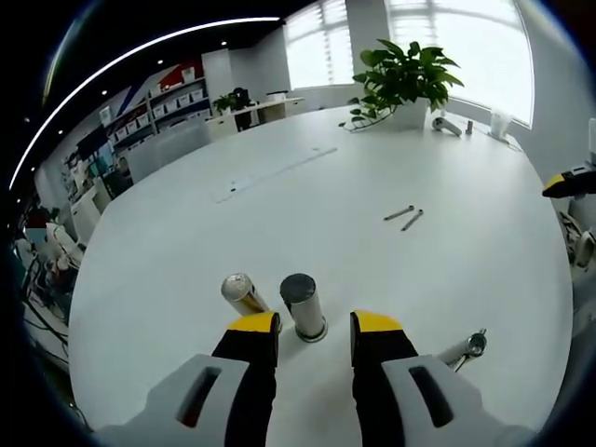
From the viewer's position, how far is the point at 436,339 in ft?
0.38

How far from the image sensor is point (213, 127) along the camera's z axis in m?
2.16

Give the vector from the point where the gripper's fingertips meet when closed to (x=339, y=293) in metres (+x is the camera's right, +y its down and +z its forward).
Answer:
(0.021, 0.000, 0.049)

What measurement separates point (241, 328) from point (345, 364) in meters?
0.08

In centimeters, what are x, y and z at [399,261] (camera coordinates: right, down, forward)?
(8.8, 3.4, 18.2)

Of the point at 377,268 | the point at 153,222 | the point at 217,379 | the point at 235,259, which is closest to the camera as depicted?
the point at 217,379

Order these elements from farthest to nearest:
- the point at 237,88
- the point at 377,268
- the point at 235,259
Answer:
the point at 237,88 > the point at 235,259 > the point at 377,268

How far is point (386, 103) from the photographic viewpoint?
512mm

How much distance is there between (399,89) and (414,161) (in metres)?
0.35

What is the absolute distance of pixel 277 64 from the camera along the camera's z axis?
3192mm

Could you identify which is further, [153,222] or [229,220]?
[153,222]

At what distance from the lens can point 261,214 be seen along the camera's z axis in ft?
0.88

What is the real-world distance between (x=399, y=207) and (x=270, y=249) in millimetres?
174

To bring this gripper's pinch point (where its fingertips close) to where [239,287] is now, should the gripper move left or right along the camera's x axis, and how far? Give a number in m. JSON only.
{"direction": "left", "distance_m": 0.045}

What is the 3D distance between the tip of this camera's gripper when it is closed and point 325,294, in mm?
51

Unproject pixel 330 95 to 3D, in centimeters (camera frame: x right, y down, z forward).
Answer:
(31.7, -217.4, 272.8)

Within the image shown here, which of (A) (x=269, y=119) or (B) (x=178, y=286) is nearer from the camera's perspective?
(B) (x=178, y=286)

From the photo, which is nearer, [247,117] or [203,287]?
[203,287]

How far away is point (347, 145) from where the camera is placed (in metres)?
0.46

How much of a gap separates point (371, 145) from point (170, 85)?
5086 mm

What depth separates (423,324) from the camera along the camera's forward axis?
0.13 metres

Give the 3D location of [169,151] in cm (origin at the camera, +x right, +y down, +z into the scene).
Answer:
(-63.9, -34.4, 67.9)

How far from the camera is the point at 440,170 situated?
0.32m

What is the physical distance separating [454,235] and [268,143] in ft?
1.75

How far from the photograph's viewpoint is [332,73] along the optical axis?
246.4 centimetres

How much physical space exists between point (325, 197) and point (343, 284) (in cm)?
14.5

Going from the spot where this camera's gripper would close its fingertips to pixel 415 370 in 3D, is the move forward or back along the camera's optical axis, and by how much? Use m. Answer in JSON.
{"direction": "back", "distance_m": 0.066}
